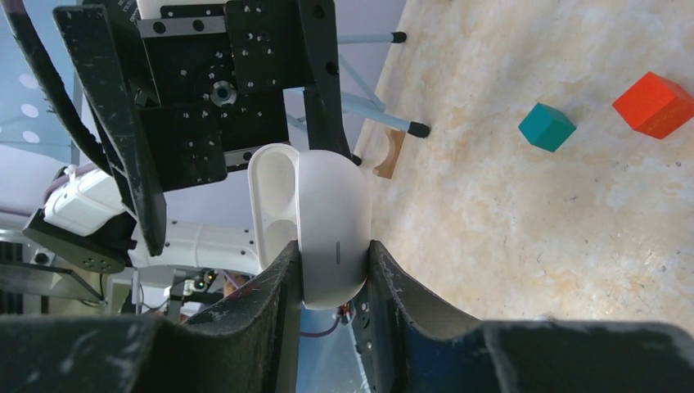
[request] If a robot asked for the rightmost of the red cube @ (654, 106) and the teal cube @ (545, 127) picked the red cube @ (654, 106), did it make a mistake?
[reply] no
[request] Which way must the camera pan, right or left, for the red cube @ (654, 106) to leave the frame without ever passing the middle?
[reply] left
